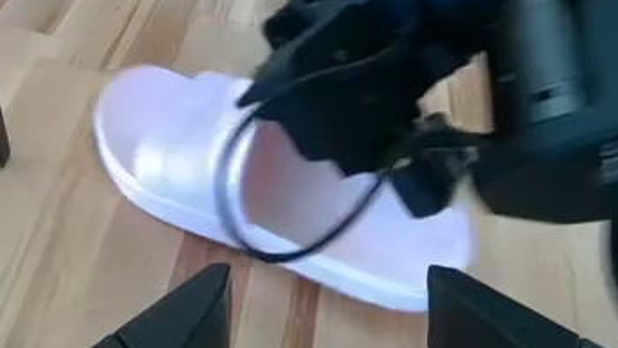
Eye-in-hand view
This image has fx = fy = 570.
(1) Where along the depth axis is the point at column 421, row 43, counting from the camera?
a: 0.237 m
b: 0.522 m
c: 1.147 m
d: 2.520 m
Solution: a
(2) Where along the depth axis is the point at column 83, row 149, counting from the camera?
a: 0.195 m
b: 0.363 m
Solution: b
(3) Where along the depth axis is the point at column 560, row 329, counting from the camera?
a: 0.078 m
b: 0.041 m
Solution: a
(4) Where along the depth axis is the point at column 168, row 281, counting from the camera?
a: 0.118 m
b: 0.071 m
c: 0.324 m
d: 0.196 m
Solution: c
(5) Where along the depth axis is the point at column 80, row 34, counting from the camera?
a: 0.774 m
b: 0.427 m
Solution: b
(6) Where along the depth axis is the point at column 548, row 188, counting from the camera?
a: 0.041 m
b: 0.191 m
c: 0.088 m
Solution: b
(7) What is the distance between the camera and the point at column 611, row 27?
a: 0.100 m
b: 0.187 m
c: 0.347 m
Solution: b
